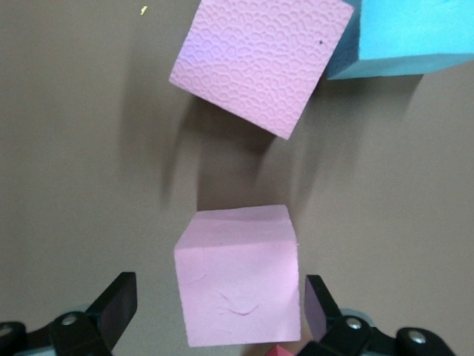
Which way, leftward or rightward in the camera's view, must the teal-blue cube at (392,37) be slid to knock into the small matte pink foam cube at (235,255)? Leftward.
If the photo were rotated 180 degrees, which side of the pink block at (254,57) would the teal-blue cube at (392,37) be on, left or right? Left.
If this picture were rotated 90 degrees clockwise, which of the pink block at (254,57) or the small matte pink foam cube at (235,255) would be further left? The small matte pink foam cube.
